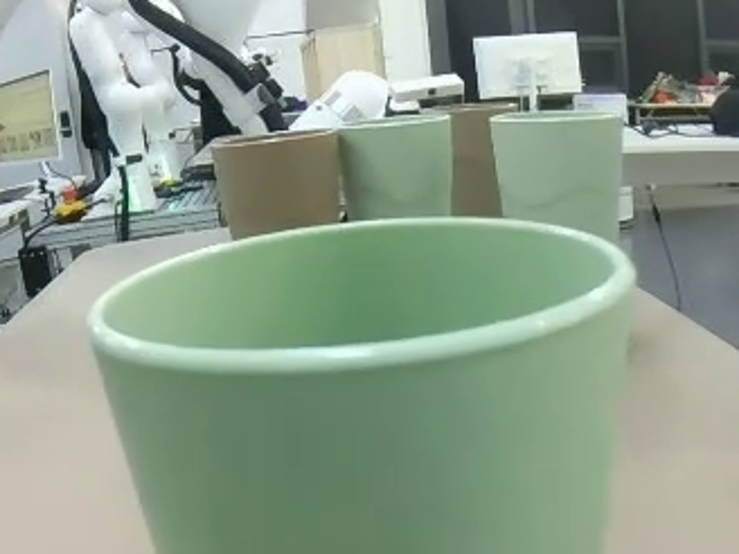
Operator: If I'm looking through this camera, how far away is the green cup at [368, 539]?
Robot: Approximately 0.10 m.
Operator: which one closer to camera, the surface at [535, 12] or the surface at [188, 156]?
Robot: I'd say the surface at [188, 156].
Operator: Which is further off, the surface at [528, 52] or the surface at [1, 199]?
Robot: That's the surface at [528, 52].
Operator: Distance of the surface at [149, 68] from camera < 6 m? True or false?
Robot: true
